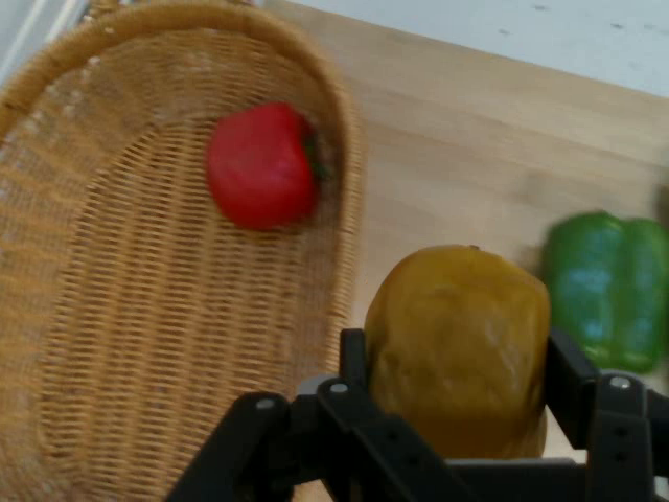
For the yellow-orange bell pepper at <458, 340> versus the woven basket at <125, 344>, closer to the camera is the yellow-orange bell pepper.
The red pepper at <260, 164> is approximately 3in in width.
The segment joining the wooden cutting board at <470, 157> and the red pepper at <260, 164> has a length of 5in.
